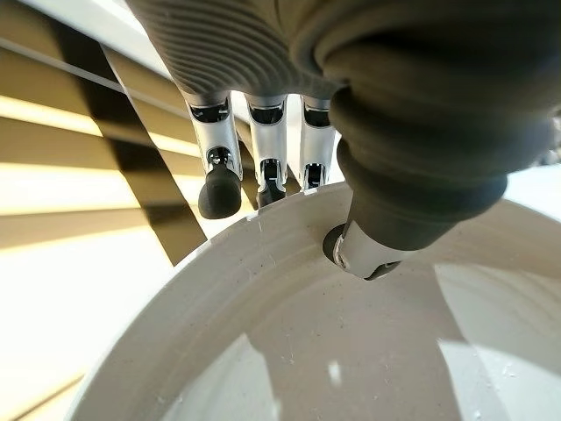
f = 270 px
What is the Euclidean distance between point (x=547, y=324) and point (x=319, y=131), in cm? Close to 13.3cm.
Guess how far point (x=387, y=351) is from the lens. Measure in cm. Around 12.8cm.
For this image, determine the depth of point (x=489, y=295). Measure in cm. Maybe 12.8cm.
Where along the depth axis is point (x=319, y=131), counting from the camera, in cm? I'd estimate 14.0cm.
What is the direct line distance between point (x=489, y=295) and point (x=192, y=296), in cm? Best guess: 13.5cm.
